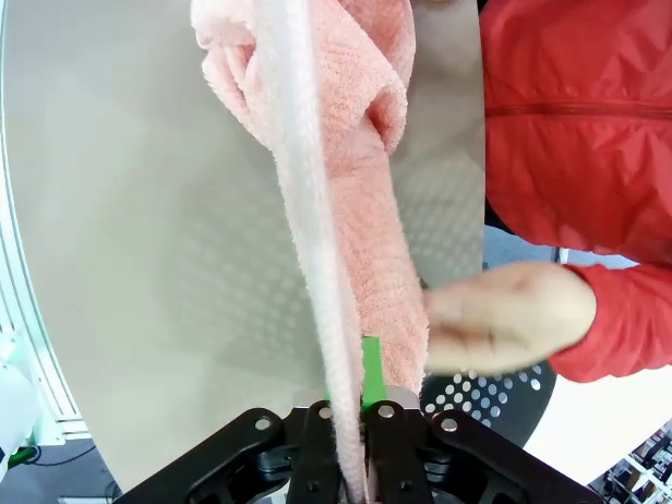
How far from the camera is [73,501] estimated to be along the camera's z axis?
1.414 meters

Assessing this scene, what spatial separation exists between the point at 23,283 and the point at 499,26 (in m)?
0.786

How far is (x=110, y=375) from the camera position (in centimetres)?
43.0

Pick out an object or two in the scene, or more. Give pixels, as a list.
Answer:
- towel (328, 244)

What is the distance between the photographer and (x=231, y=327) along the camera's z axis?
461 mm

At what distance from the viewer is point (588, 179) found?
339 mm

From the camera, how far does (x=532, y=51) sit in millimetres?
368

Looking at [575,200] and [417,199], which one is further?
[417,199]

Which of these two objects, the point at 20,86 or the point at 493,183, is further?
the point at 493,183

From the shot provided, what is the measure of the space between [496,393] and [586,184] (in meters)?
0.283

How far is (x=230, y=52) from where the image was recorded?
1.024ft

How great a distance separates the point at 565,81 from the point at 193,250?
443 millimetres

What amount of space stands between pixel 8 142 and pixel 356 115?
1.294ft

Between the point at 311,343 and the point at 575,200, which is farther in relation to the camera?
the point at 311,343

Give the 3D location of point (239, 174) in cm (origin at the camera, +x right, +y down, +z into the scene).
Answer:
(-10.5, -8.5, 41.7)

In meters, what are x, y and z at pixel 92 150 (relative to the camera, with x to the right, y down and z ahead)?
(-0.264, -0.112, 0.361)

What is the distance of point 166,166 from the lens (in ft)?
1.285

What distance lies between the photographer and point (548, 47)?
34.6 cm
